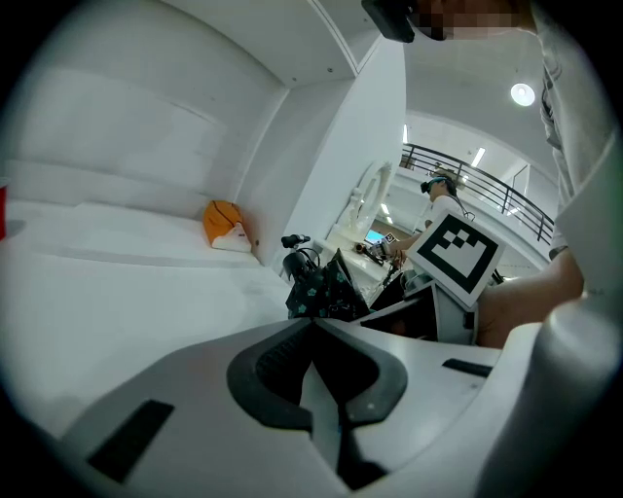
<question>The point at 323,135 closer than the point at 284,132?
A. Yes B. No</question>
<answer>A</answer>
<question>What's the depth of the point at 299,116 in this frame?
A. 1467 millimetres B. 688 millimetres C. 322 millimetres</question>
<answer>C</answer>
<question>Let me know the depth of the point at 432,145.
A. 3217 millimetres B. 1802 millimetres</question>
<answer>A</answer>
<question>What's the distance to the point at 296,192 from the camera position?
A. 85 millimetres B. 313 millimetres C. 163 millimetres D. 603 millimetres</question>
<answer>B</answer>
